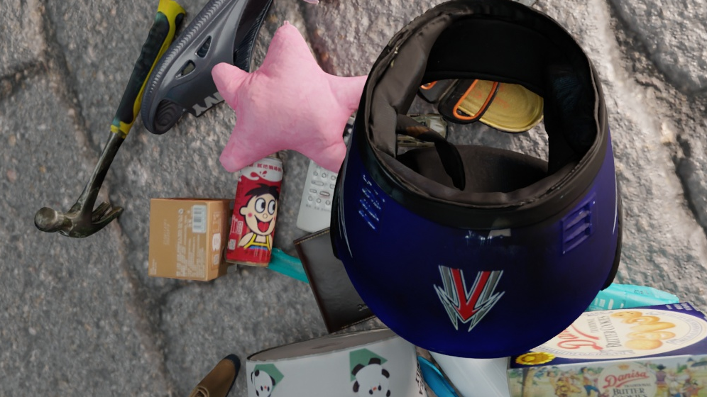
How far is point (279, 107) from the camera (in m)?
0.717
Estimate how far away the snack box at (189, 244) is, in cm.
79.8
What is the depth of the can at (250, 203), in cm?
79.5
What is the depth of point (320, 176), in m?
0.786
